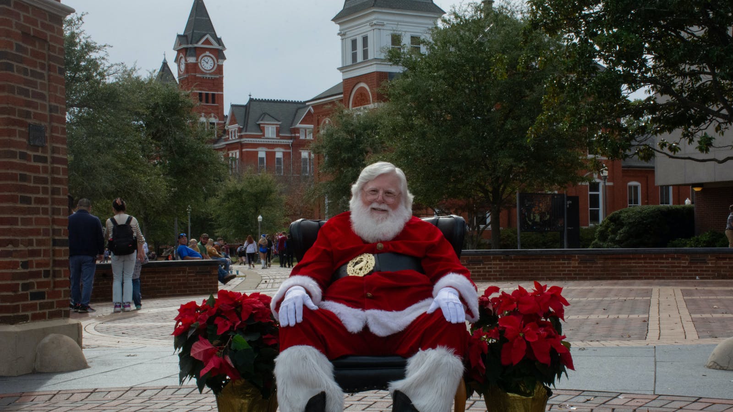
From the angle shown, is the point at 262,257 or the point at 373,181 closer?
the point at 373,181

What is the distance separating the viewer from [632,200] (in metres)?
52.3

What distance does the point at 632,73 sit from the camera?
499 inches

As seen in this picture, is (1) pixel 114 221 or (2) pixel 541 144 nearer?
(1) pixel 114 221

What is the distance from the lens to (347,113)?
47844 millimetres

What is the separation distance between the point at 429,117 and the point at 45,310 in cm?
2246

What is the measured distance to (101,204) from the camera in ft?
106

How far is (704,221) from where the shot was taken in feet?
89.2

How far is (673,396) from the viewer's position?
499 centimetres

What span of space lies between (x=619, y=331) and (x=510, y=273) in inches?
372

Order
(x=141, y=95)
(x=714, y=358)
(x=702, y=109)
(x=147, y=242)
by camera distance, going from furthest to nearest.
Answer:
(x=147, y=242), (x=141, y=95), (x=702, y=109), (x=714, y=358)

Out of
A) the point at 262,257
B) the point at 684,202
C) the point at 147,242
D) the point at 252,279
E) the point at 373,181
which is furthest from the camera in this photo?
the point at 684,202

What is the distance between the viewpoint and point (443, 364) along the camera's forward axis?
11.9ft

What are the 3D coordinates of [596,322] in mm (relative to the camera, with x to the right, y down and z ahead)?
(2878, 1458, 9500)

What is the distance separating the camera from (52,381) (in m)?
5.99

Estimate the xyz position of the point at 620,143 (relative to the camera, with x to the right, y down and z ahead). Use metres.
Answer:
(4.41, -1.09, 13.20)

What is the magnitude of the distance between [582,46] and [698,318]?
17.6 ft

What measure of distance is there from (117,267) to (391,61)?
847 inches

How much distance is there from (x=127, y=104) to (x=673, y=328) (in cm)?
2337

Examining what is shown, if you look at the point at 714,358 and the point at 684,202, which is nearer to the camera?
the point at 714,358

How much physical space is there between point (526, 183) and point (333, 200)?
19738 mm

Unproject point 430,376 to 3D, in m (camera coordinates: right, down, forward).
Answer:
(0.31, 0.82, 3.63)

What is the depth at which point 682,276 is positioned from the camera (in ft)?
57.0
